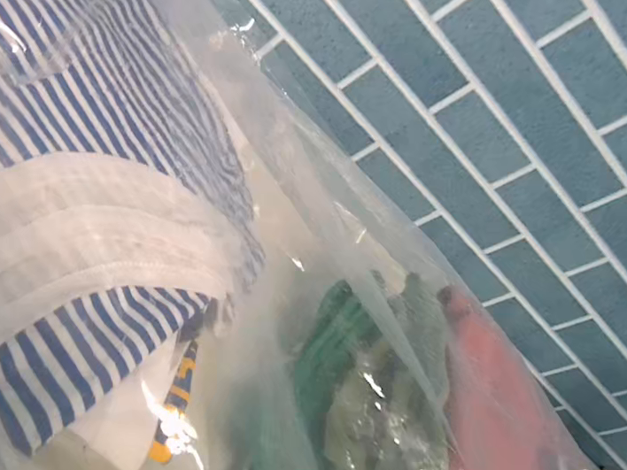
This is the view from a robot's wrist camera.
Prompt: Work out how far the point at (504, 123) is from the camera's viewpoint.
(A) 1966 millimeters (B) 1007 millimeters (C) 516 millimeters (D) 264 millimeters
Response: C

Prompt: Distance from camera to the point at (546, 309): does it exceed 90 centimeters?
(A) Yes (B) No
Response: B

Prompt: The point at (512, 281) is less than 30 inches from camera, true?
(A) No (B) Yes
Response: B

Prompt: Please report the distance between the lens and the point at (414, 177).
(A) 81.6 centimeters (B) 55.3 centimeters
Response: B

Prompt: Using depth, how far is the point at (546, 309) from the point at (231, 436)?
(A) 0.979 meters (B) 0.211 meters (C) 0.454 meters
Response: C

